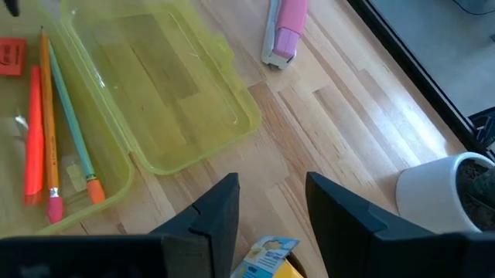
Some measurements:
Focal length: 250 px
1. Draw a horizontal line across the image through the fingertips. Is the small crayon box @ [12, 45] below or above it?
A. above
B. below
A
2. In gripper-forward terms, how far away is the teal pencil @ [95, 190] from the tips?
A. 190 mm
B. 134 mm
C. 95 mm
C
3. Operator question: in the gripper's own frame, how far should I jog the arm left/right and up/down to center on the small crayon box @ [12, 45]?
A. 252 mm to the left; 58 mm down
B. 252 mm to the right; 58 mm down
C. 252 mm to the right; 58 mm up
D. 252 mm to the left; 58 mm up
D
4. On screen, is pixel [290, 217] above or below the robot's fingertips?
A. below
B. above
A
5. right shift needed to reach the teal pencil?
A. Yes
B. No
B
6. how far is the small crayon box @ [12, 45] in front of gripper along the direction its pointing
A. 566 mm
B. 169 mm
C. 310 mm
B
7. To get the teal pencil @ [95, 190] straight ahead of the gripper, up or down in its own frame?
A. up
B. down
B
